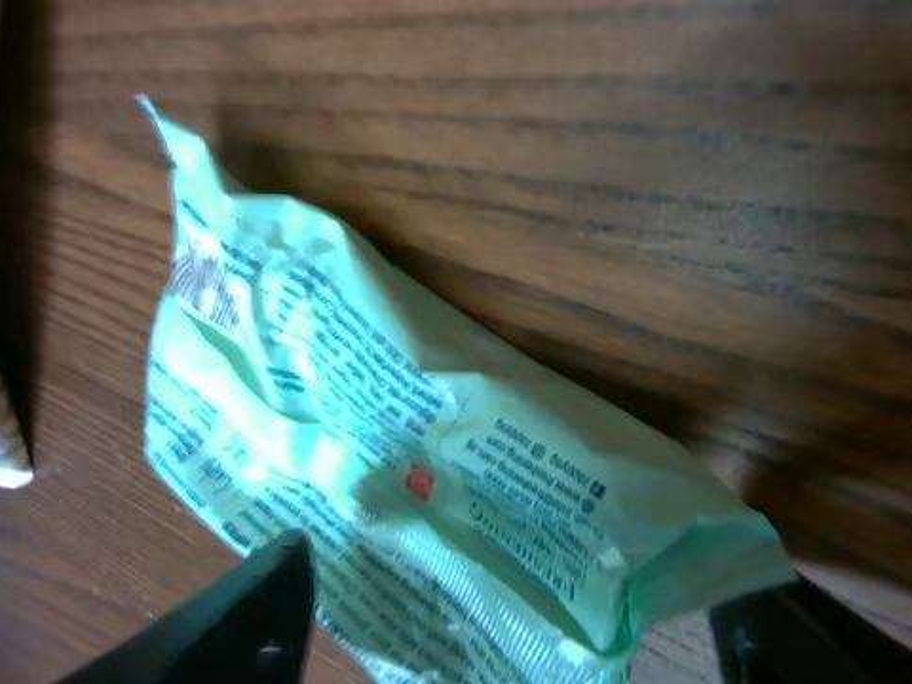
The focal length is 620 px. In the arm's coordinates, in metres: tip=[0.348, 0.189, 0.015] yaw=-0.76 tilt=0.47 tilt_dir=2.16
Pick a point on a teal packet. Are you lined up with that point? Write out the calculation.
Teal packet: pixel (521, 525)
Going straight down, the gripper lands at: (508, 565)
Gap right in the picture ≈ 0.002 m
Gap up in the picture ≈ 0.009 m
Picture right, in the arm's axes = (cos(yaw), sin(yaw)) = (cos(-0.76), sin(-0.76)) = (0.725, -0.689)
Picture up, in the arm's axes = (-sin(yaw), cos(yaw)) = (0.689, 0.725)
Move = gap right * picture right + gap up * picture up = 0.002 * (0.725, -0.689) + 0.009 * (0.689, 0.725) = (0.008, 0.005) m
New position = tip + move = (0.348, 0.189) + (0.008, 0.005) = (0.356, 0.194) m
Distance to move = sqrt(0.008^2 + 0.005^2) = 0.009 m
Lined up (within 0.02 m)? 0.009 < 0.02, so yes
